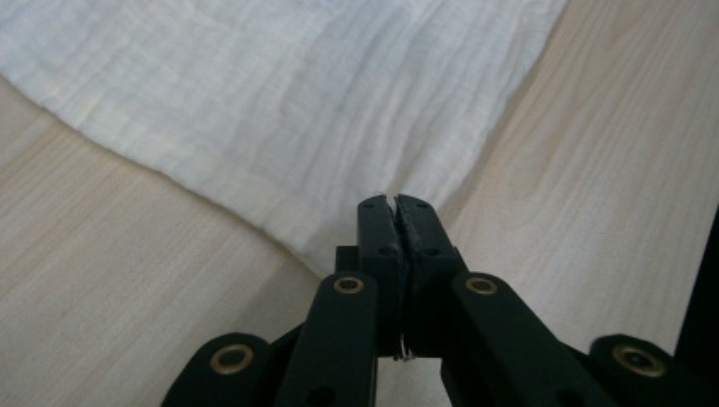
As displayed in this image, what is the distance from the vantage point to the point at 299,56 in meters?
0.153

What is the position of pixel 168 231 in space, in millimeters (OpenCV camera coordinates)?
(-64, 10, 123)

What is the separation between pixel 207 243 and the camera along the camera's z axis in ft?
0.405

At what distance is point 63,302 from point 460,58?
173mm

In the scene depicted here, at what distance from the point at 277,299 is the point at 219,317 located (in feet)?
0.061

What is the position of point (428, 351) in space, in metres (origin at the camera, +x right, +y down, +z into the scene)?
(0.015, 0.032, 0.079)

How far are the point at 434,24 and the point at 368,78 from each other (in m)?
0.045

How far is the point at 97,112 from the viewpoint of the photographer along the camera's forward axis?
135 mm

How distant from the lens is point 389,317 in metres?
0.078

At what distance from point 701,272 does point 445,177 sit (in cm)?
10.3

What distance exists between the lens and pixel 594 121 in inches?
6.21

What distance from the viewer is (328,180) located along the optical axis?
0.135m

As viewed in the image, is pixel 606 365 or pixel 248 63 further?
pixel 248 63

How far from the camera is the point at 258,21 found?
0.157 metres

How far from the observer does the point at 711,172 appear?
0.508 feet

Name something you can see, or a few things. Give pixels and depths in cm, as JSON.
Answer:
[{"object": "cloth", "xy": [280, 111], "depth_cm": 14.3}]

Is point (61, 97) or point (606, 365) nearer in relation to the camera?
point (606, 365)

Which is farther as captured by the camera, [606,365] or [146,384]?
[146,384]
